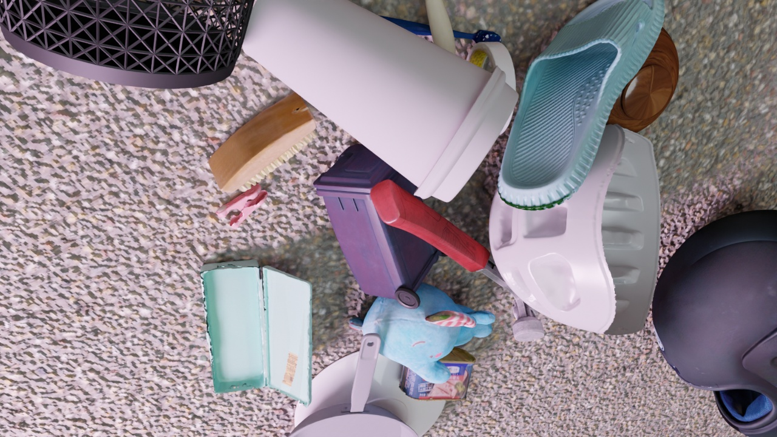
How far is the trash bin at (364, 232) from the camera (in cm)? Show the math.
Edges: (348, 146), (417, 306)
Physical size ≈ 18.7 cm
Size in the image = √((417 - 348)² + (306 - 146)²) = 174 px
Focal length ≈ 560 px
Depth = focal length · physical size / size in the image = 560 · 18.7 / 174 = 60.2 cm
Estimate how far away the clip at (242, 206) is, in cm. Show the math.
Edges: (219, 217), (260, 184)
Physical size ≈ 5.7 cm
Size in the image = √((260 - 219)² + (217 - 184)²) = 53 px
Depth = focal length · physical size / size in the image = 560 · 5.7 / 53 = 60.2 cm
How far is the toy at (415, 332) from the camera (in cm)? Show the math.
Edges: (359, 328), (494, 316)
Physical size ≈ 16.6 cm
Size in the image = √((494 - 359)² + (328 - 316)²) = 136 px
Depth = focal length · physical size / size in the image = 560 · 16.6 / 136 = 68.4 cm
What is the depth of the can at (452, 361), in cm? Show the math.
Edges: (401, 374), (470, 374)
Physical size ≈ 9.4 cm
Size in the image = 470 - 401 = 69 px
Depth = focal length · physical size / size in the image = 560 · 9.4 / 69 = 76.3 cm
